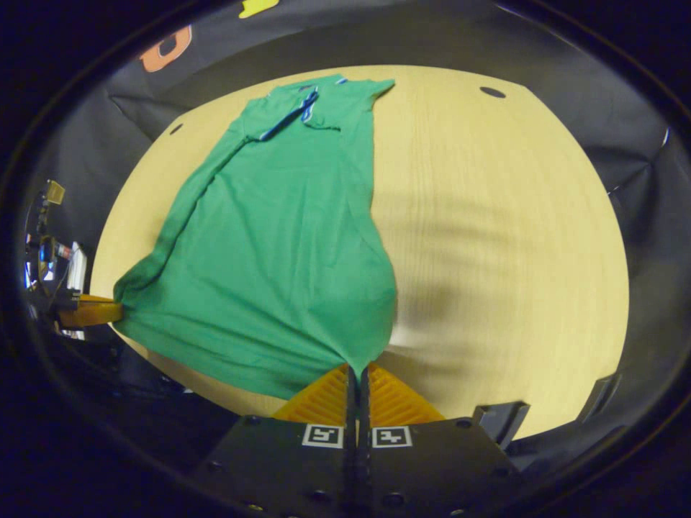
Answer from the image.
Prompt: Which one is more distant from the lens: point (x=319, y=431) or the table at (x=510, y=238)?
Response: table at (x=510, y=238)

